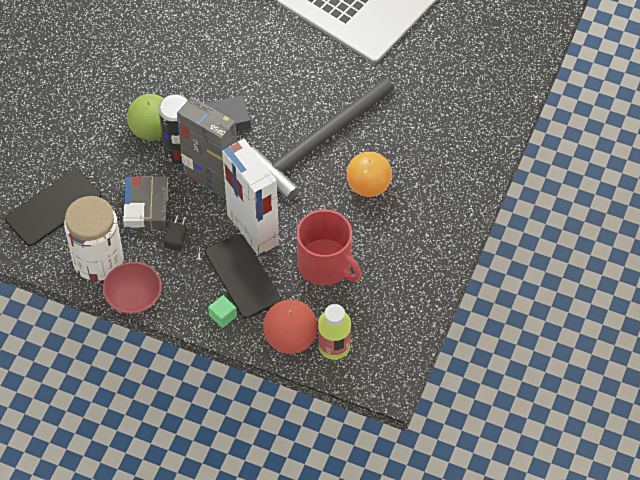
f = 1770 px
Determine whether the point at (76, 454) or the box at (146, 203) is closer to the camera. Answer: the box at (146, 203)
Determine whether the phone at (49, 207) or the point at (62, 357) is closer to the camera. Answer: the phone at (49, 207)
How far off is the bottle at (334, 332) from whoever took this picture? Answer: approximately 2.71 meters
